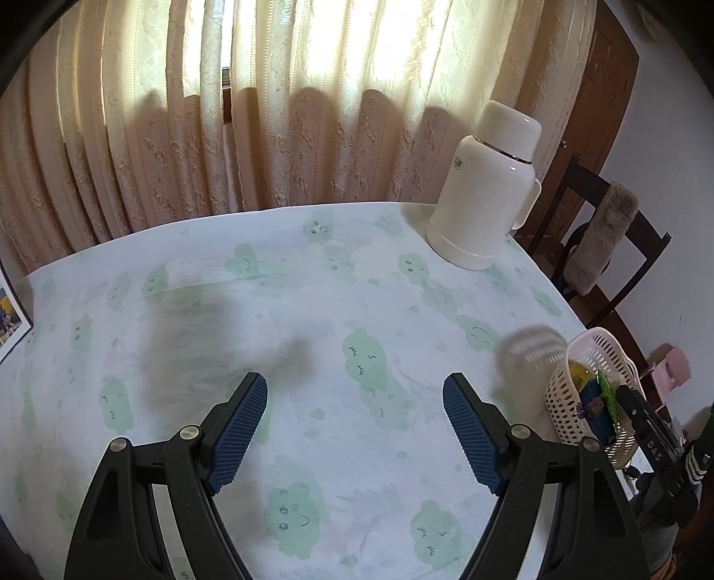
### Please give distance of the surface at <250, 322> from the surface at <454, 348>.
22.8 centimetres

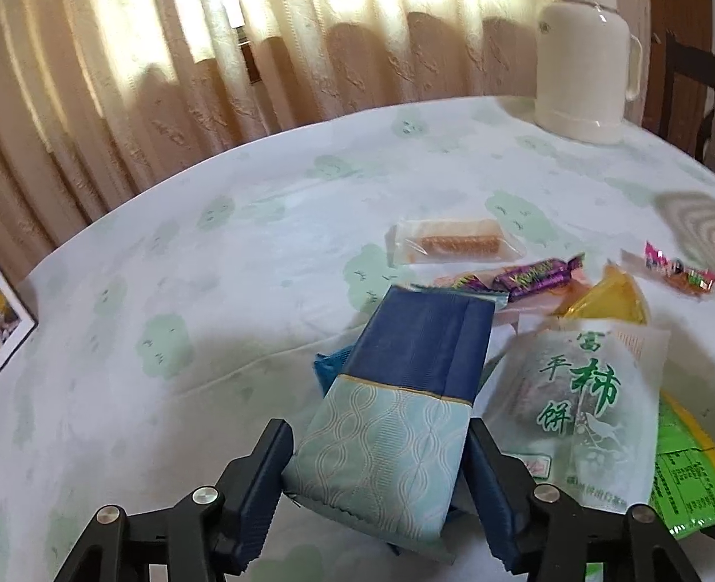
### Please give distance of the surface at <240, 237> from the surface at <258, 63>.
63.6 centimetres

